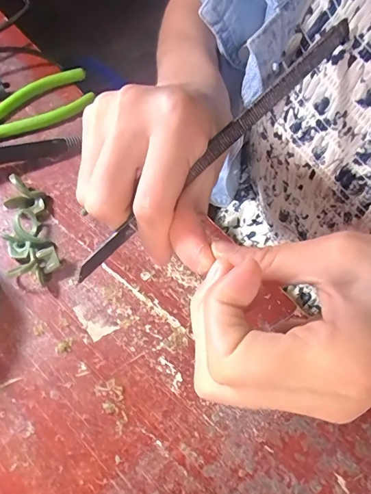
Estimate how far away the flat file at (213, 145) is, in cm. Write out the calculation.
Edge pixels: (79, 272), (349, 25)
Physical size ≈ 16.6 cm
Apparent size = sqrt((349 - 79)^2 + (272 - 25)^2) = 366 px
Focal length ≈ 380 px
Distance = focal length * physical size / apparent size = 380 * 16.6 / 366 = 17.2 cm
